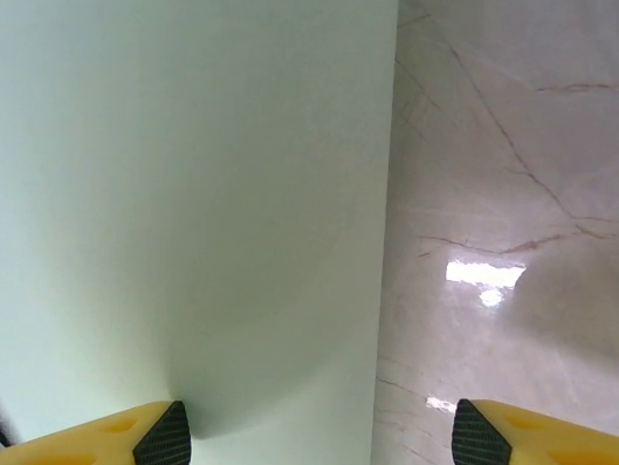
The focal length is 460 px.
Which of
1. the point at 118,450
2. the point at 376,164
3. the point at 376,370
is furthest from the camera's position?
the point at 376,370

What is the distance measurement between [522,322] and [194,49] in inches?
3.46

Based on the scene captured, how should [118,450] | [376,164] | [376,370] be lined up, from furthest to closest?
[376,370], [376,164], [118,450]

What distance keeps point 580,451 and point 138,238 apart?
0.087 meters

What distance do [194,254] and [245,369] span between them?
0.029 metres

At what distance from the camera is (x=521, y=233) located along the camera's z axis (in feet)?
0.307

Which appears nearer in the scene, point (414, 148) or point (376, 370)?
point (414, 148)

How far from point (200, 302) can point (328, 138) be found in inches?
1.70

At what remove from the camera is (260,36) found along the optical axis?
81mm

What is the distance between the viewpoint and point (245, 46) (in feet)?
0.267

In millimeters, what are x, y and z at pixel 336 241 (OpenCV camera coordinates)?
(6, 2, 96)

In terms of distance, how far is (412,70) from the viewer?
9.3 centimetres

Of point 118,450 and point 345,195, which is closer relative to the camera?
point 118,450

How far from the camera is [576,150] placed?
0.082 m

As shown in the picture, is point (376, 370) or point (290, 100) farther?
point (376, 370)

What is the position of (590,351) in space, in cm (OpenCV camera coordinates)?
(6.0, 2.5, 9.5)

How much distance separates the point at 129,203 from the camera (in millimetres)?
94

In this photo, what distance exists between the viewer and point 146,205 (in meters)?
0.094

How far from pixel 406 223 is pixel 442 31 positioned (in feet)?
0.136

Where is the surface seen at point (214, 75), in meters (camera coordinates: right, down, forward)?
(-0.017, -0.028, 0.084)

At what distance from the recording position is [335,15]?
0.078 m

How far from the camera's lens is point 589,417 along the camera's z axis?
10.2cm
